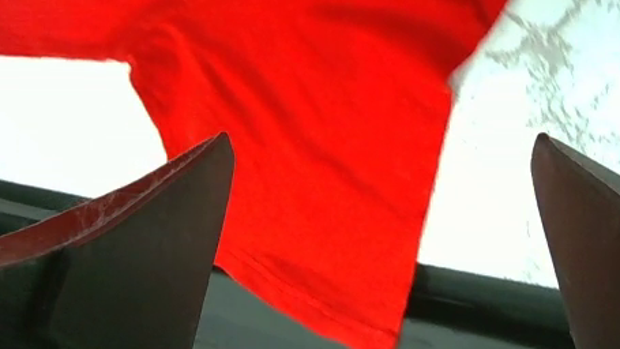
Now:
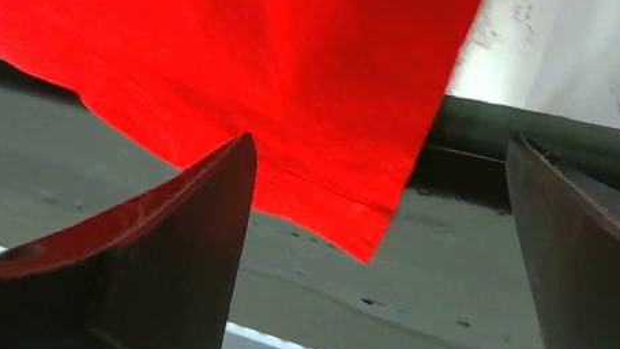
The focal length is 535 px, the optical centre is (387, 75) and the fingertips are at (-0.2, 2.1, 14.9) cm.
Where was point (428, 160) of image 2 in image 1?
[418, 302]
